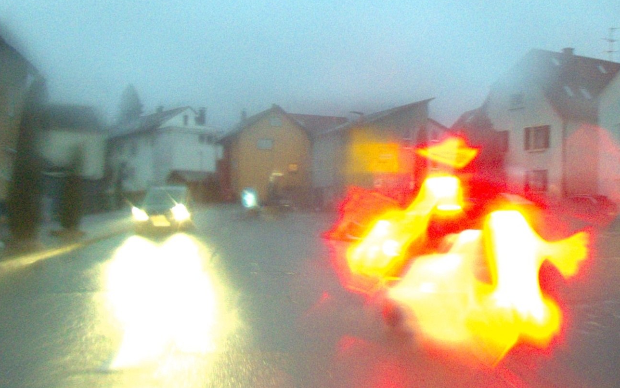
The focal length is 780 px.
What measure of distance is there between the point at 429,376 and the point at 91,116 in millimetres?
51988

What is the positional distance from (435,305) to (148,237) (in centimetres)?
1914

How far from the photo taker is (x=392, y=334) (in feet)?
27.2

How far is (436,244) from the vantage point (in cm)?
834

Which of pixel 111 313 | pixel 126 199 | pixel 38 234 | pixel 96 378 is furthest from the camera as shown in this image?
pixel 126 199

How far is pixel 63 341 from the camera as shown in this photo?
26.1 ft

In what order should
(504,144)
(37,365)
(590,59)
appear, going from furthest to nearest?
(504,144) → (590,59) → (37,365)

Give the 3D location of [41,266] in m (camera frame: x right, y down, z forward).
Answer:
(-6.81, 1.75, 20.23)

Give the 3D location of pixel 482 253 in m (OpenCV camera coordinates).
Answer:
(1.84, 0.60, 8.21)

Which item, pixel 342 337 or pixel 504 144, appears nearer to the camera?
pixel 342 337

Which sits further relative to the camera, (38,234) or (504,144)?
(504,144)

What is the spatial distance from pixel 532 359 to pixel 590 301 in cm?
428

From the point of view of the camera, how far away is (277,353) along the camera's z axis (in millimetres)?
7454

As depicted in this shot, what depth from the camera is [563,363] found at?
692 centimetres

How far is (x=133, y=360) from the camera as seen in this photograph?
7.21 metres

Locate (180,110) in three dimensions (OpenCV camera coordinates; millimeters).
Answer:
(-13057, -8114, 79900)

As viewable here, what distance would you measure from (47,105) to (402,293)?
1435 centimetres

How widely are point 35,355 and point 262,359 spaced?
2.20 metres

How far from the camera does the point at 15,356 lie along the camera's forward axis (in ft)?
24.7

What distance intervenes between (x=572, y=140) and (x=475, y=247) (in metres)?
40.8

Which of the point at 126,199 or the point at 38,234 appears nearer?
the point at 38,234

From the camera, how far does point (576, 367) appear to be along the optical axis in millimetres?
6706

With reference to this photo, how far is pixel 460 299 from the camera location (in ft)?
26.7
